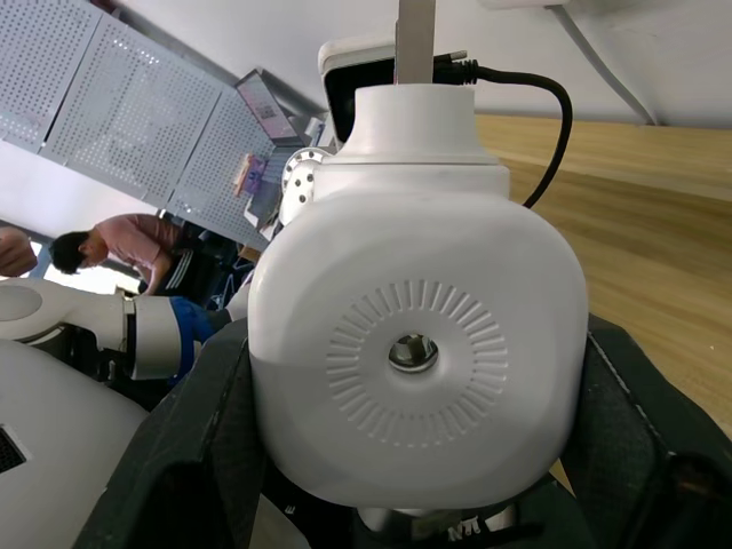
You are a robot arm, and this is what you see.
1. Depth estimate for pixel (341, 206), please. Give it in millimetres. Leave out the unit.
71
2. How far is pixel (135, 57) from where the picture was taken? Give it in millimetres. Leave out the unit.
1162
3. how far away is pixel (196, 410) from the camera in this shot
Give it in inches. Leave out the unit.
2.5
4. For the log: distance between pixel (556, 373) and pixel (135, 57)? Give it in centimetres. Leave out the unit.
138.9
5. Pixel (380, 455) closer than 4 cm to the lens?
no
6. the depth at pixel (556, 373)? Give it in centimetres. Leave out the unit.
7.2
